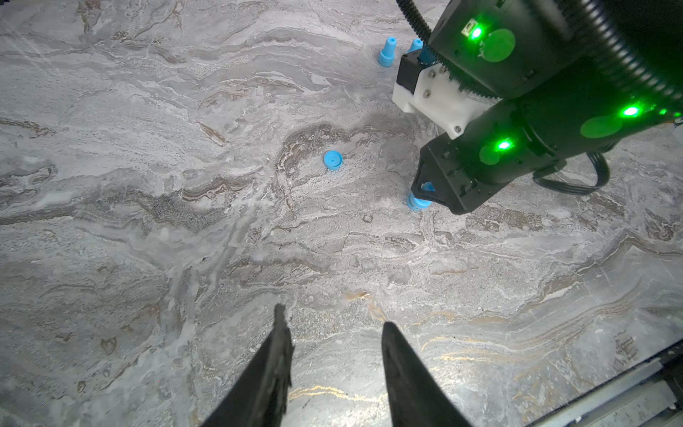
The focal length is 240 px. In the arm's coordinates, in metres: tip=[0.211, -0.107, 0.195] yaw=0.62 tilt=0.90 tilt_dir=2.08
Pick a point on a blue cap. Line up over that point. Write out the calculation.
Blue cap: pixel (385, 58)
Where the gripper would land: (313, 324)
Offset right in the image ≈ 0.109 m
Offset up in the image ≈ 0.390 m
Image right, in the arm's axes = (cos(yaw), sin(yaw)) = (cos(0.62), sin(0.62)) = (0.814, 0.581)
Image up, in the arm's axes = (-sin(yaw), cos(yaw)) = (-0.581, 0.814)
Move = offset right × image right + offset up × image up = 0.109 × (0.814, 0.581) + 0.390 × (-0.581, 0.814) = (-0.138, 0.381) m
Goal = tip + move = (0.211, -0.107) + (-0.138, 0.381) = (0.073, 0.274) m
Distance to move = √((-0.138)² + 0.381²) = 0.405 m
Already lined up (within 0.02 m)? 0.405 ≥ 0.02, so no
